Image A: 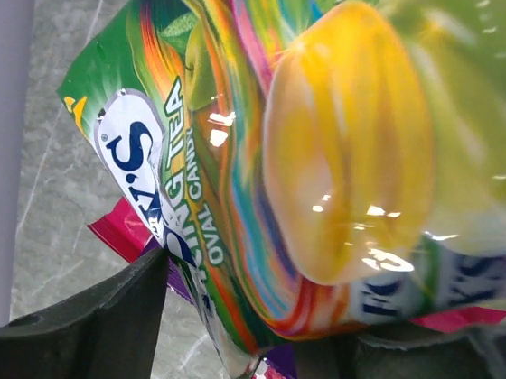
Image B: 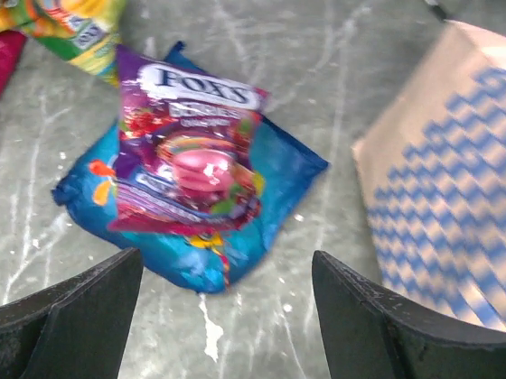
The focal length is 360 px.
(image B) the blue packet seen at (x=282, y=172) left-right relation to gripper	right
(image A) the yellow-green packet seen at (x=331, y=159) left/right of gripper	right
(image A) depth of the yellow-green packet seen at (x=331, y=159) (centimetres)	8
